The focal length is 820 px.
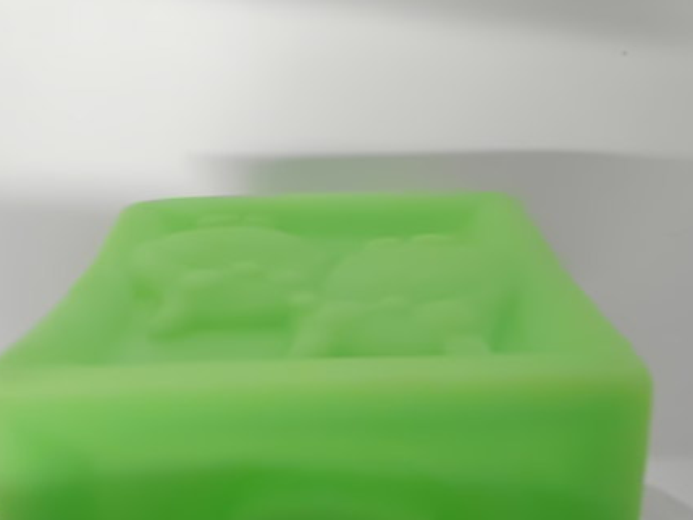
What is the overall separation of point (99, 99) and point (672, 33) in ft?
0.302

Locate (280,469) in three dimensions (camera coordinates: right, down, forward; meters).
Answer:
(-0.006, 0.018, 0.073)

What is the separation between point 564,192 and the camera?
13.7cm

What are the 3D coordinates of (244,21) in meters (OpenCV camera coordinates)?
(-0.016, -0.038, 0.127)

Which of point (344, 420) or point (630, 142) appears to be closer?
point (344, 420)

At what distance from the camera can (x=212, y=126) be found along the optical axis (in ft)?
0.436

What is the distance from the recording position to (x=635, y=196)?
0.138 m

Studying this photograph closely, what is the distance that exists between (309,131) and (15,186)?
0.050 metres

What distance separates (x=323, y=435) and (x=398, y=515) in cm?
1.1

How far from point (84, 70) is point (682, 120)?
9.7 centimetres

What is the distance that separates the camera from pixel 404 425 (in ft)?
0.234

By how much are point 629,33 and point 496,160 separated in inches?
1.12

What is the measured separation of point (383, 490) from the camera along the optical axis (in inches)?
2.92

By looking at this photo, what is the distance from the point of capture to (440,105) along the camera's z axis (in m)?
0.132

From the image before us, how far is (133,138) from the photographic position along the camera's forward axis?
133 millimetres

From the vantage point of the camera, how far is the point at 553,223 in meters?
0.139

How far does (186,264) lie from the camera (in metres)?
0.089

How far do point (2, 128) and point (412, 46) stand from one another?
6.8 centimetres

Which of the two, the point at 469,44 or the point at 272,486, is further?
the point at 469,44

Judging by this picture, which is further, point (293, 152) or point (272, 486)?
point (293, 152)

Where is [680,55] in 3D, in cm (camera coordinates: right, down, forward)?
(5.3, -3.3, 13.0)
